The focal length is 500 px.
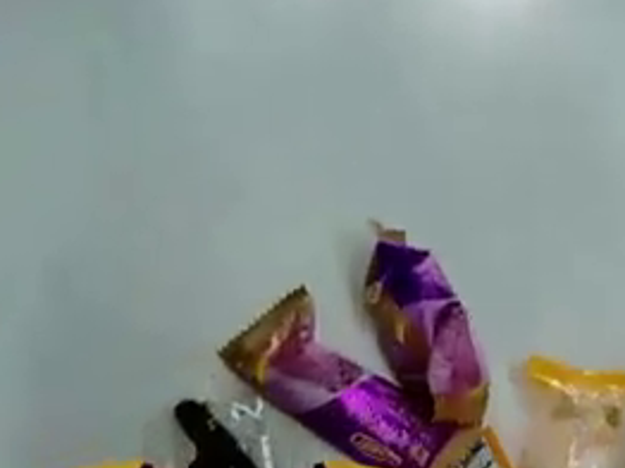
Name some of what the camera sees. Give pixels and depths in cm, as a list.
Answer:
- white table (36, 165): 21.1 cm
- small black packet (223, 457): 14.5 cm

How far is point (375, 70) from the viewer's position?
0.280m

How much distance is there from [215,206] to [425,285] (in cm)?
9.3

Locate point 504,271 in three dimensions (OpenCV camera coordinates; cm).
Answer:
(8.4, 1.6, 20.9)

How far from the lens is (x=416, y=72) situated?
28.4cm

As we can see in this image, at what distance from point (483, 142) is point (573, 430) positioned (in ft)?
0.506

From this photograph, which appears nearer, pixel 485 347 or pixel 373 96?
pixel 485 347

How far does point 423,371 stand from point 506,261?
7.9cm

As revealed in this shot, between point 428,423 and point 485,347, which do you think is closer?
point 428,423

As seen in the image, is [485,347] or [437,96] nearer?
[485,347]

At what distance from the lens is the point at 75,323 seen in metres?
0.170

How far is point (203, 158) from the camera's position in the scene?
0.736ft

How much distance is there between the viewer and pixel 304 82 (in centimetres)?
26.5

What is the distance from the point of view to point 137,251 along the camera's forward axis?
0.192 meters

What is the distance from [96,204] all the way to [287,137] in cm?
9.4

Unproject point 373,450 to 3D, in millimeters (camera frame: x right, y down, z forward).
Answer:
(21, 68, 149)

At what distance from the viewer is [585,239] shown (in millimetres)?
226

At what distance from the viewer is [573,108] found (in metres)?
0.290
